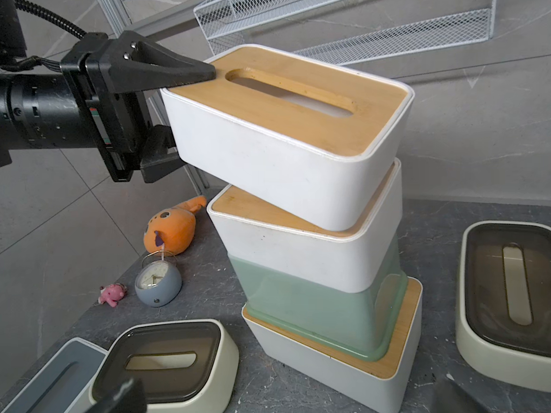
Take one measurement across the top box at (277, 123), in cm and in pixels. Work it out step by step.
Physical size: about 12.9 cm
Opposite edges: (255, 195), (298, 56)
Apparent size = sqrt((298 - 255)^2 + (195 - 56)^2) = 145 px
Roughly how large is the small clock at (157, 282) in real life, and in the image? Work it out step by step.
Physical size: about 9.4 cm
Opposite edges: (143, 266), (172, 299)
Apparent size = sqrt((172 - 143)^2 + (299 - 266)^2) = 44 px
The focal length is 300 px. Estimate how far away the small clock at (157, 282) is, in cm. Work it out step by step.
Distance = focal length * physical size / apparent size = 300 * 9.4 / 44 = 64.1 cm
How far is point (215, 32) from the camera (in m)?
0.53
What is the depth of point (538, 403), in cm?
32.8
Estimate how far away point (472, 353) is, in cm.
34.2
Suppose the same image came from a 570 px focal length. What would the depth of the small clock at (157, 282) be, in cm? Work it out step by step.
Distance = focal length * physical size / apparent size = 570 * 9.4 / 44 = 121.8 cm
